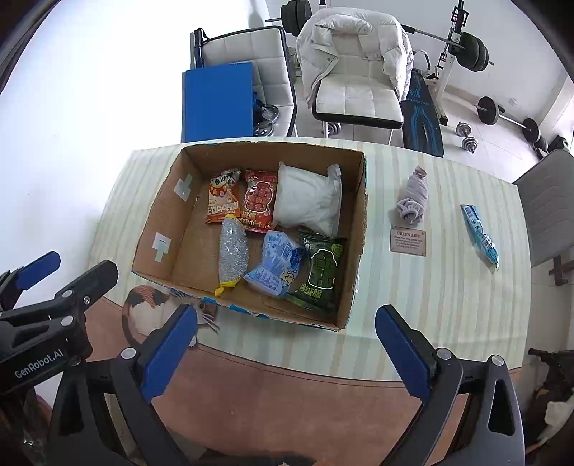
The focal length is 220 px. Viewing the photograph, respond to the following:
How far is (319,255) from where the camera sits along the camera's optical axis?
1.011 feet

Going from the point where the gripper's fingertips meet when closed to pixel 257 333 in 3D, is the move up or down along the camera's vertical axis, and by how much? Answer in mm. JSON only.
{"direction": "down", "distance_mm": 114}

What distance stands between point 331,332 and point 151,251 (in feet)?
1.08

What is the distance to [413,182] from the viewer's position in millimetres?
341

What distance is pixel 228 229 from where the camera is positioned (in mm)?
347

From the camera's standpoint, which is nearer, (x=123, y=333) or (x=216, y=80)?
(x=123, y=333)

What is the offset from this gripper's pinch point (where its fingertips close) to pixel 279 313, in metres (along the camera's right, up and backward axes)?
(-0.011, -0.073, -0.202)

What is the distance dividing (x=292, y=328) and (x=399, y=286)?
189 mm

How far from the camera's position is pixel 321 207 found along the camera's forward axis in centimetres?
32.3

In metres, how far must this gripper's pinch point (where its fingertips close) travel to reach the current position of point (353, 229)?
0.21

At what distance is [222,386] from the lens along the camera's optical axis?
0.32 metres

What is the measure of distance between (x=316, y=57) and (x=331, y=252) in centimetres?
110.4

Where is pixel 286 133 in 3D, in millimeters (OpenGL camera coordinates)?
(2, 456, -831)

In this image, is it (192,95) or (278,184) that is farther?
(192,95)

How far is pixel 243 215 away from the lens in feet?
1.22

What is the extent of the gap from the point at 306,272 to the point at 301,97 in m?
1.57

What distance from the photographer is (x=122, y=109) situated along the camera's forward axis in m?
0.45

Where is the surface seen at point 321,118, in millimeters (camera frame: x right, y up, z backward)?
(163, 569, -880)

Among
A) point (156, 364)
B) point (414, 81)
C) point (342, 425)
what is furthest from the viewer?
point (414, 81)

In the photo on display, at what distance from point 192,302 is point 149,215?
177mm

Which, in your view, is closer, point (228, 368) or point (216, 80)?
point (228, 368)

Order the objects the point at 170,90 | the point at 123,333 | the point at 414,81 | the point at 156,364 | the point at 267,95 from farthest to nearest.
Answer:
the point at 414,81 → the point at 267,95 → the point at 170,90 → the point at 123,333 → the point at 156,364

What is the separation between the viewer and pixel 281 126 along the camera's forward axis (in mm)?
848

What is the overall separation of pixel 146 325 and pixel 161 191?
0.28 metres

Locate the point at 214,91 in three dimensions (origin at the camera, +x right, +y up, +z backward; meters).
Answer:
(-0.292, 0.616, -0.707)

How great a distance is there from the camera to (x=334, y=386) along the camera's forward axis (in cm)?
29.7

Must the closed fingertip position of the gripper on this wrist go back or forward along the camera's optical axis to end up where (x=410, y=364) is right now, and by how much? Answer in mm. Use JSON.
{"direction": "back", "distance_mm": 59}
